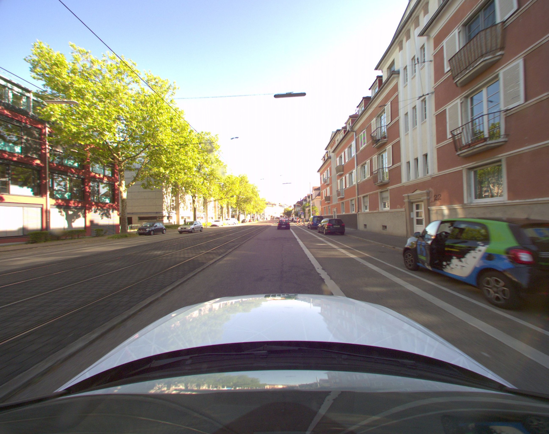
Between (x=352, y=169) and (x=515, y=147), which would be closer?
(x=515, y=147)

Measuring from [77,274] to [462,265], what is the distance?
9.29 meters

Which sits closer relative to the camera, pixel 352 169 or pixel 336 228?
pixel 336 228

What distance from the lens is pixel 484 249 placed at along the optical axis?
3764 millimetres

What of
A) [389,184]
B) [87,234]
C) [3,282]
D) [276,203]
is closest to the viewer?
[3,282]

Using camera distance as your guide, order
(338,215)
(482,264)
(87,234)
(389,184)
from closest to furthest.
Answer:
(482,264) → (389,184) → (87,234) → (338,215)

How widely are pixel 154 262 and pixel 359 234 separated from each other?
48.8ft

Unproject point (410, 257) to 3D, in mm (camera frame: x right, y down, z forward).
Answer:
(3875, 1217, 6022)

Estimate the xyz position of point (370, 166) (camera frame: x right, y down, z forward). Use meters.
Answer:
(8.34, -4.36, 18.54)

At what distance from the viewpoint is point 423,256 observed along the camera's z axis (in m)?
5.15

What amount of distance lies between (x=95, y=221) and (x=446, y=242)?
29.8 m

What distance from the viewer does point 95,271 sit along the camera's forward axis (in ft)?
18.8

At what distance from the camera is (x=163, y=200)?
3542 cm

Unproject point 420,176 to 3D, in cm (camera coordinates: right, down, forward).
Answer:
(822, -226, 1190)

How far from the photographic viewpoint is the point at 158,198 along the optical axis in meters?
35.2

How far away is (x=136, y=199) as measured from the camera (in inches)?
1390

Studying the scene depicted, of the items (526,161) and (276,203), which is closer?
(526,161)

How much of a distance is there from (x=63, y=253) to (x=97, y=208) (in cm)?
1529

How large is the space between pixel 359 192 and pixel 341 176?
22.6ft

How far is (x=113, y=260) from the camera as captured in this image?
7497 mm

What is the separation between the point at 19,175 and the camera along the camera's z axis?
2019 cm

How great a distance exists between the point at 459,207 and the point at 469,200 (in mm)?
495

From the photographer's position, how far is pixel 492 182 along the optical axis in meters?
8.49
